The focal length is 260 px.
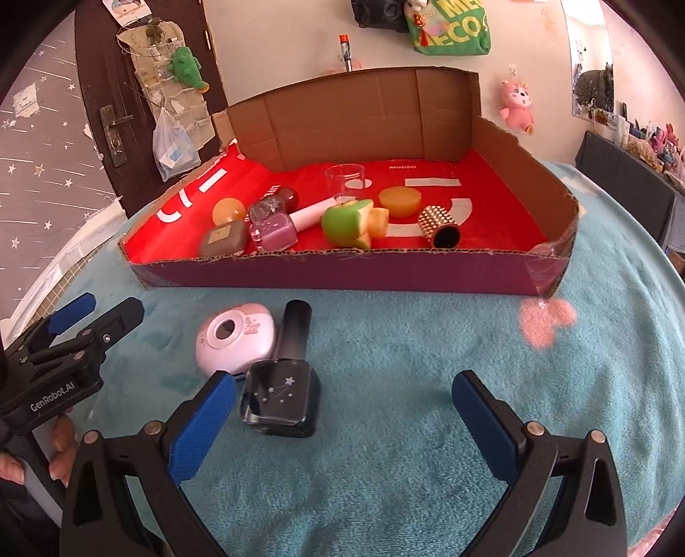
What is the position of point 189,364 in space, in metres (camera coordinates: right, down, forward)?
(-0.103, 0.045, 0.150)

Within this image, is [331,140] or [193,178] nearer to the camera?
[193,178]

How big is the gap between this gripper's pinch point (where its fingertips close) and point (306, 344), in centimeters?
2.6

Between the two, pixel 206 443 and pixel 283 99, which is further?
pixel 283 99

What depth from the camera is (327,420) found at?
116 mm

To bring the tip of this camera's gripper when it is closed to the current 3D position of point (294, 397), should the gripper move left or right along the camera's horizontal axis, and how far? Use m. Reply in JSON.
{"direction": "left", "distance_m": 0.023}

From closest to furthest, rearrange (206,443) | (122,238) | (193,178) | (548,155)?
(206,443), (122,238), (193,178), (548,155)

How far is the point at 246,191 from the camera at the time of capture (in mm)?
325

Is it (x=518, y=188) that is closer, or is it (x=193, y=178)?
(x=518, y=188)

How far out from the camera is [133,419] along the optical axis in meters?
0.122

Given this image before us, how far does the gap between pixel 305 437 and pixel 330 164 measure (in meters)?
0.351

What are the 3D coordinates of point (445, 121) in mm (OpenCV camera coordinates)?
(134, -232, 269)

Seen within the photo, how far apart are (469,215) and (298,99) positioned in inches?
10.88

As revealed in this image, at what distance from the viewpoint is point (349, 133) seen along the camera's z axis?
315 millimetres

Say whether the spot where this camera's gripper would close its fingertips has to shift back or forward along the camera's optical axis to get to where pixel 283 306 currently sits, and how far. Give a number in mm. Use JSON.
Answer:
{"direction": "forward", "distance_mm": 45}

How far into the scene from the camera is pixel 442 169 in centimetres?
29.5

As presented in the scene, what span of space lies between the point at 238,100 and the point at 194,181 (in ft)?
4.067

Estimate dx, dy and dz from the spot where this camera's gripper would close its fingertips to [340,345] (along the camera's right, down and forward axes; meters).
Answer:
(-0.003, -0.010, 0.016)

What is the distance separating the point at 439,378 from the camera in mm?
121

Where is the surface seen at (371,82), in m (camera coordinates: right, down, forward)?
(0.037, -0.277, 0.253)

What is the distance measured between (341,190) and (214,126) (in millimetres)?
238

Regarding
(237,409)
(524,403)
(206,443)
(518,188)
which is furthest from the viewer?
(518,188)

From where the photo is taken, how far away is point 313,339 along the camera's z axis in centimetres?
15.1

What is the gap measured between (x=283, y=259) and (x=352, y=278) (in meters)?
0.043

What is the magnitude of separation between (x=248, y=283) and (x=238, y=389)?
84 millimetres

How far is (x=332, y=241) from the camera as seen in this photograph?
0.190 metres

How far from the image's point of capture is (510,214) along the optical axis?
0.584 ft
